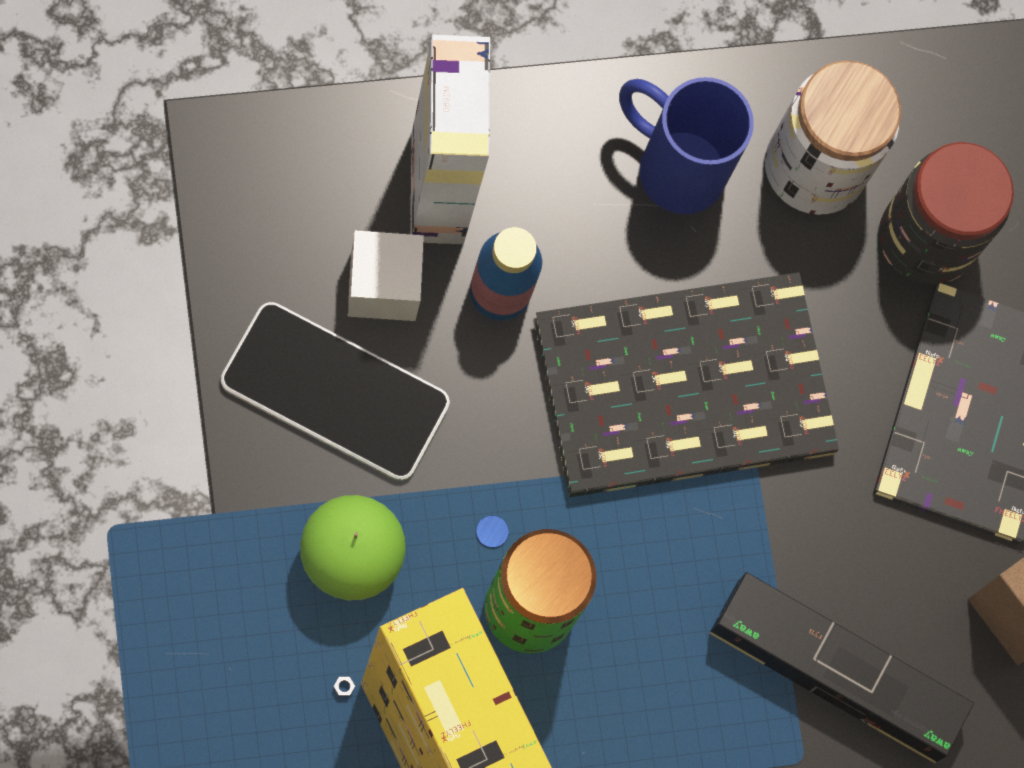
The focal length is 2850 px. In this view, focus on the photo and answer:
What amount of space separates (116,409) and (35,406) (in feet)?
0.277

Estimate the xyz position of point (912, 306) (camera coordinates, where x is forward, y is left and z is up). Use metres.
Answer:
(2.157, -0.303, 0.059)

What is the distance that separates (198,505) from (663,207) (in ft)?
3.214

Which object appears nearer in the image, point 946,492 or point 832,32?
point 946,492

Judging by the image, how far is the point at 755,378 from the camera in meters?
2.111

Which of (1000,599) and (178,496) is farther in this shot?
(178,496)

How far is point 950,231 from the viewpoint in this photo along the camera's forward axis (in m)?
2.054

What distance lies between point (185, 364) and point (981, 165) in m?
1.189

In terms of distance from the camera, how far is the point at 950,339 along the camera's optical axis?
7.025 feet

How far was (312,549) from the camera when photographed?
1.999 m

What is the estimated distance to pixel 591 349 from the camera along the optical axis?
82.80 inches

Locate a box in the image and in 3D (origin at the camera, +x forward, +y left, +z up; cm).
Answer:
(450, 138), at (194.8, 4.2, 16.8)

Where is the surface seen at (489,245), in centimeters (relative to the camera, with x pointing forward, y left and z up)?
(204.8, 1.6, 9.9)

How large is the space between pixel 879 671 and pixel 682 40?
1.296 metres

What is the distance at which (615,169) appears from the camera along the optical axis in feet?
7.091

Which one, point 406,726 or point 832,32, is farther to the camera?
point 832,32

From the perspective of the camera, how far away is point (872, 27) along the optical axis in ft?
10.562

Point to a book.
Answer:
[962,417]

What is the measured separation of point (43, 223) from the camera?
3054mm
